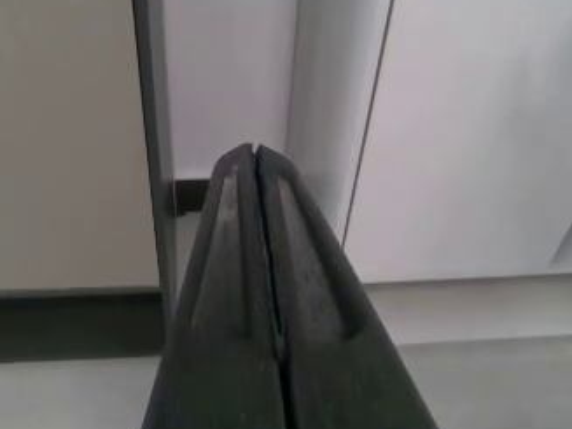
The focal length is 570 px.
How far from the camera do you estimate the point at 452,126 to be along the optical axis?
315mm

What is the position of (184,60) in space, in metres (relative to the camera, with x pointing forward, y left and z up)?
(0.436, 0.079, 0.120)

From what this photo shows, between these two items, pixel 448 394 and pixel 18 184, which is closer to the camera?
pixel 18 184

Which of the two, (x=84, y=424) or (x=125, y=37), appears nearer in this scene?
(x=125, y=37)

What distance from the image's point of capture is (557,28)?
0.284 metres

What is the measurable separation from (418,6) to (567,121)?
0.387ft

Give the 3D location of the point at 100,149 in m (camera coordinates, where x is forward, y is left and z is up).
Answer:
(0.289, 0.097, 0.034)

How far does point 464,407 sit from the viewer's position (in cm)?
43.0

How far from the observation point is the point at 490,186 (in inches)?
13.87

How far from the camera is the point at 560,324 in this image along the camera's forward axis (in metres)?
0.476

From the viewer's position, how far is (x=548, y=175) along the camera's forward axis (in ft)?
1.160

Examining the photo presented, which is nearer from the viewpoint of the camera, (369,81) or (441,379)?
(369,81)

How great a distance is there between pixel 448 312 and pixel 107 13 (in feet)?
1.128

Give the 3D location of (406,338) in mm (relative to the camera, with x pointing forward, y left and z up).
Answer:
(460, -90, -95)

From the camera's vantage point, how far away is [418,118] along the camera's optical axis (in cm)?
30.8

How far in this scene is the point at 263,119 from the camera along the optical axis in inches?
19.18

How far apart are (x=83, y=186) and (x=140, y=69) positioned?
80mm

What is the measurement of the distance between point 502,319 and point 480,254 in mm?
101

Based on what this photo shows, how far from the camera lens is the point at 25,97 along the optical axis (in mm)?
262

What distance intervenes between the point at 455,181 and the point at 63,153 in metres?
0.219

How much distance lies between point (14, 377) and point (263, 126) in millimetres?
279
